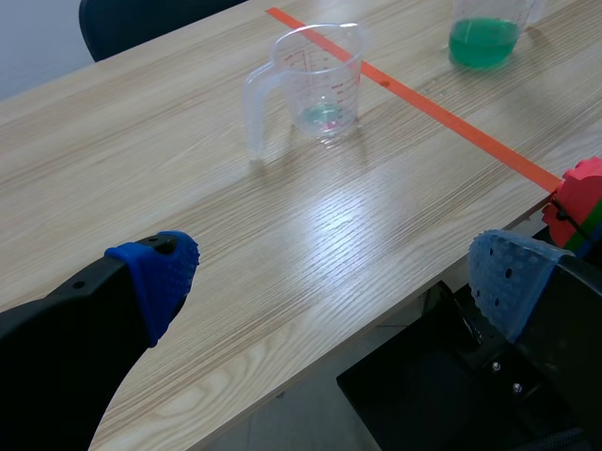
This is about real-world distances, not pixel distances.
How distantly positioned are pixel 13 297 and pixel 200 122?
0.875 feet

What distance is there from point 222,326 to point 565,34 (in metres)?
0.538

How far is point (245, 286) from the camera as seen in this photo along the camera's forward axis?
308 millimetres

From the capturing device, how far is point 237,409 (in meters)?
0.252

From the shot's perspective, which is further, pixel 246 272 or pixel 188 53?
pixel 188 53

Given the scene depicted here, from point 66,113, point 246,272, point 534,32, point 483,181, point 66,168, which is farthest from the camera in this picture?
point 66,113

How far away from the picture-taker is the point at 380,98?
0.433m

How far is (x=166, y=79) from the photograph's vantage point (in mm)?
526

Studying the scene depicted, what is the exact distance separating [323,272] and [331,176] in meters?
0.109

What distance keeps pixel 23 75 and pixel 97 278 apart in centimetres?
94.7

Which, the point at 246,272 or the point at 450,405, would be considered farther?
the point at 450,405

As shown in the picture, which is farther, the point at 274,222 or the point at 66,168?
the point at 66,168

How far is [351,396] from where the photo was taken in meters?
0.476

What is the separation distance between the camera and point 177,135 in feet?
1.453

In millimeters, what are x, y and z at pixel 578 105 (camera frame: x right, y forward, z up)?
(288, 383, 133)

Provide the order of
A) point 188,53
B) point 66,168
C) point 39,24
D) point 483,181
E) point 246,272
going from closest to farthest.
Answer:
point 246,272 < point 483,181 < point 66,168 < point 188,53 < point 39,24

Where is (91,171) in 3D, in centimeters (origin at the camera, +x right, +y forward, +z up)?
(-24.5, 42.4, 7.1)

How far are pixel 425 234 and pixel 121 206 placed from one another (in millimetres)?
303

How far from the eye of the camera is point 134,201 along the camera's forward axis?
38.5 centimetres

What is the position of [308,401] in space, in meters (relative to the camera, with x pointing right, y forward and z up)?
(0.010, 0.928, -0.427)

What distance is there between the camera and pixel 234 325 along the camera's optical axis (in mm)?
289

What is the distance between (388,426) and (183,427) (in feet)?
0.949

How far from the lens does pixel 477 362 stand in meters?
0.453
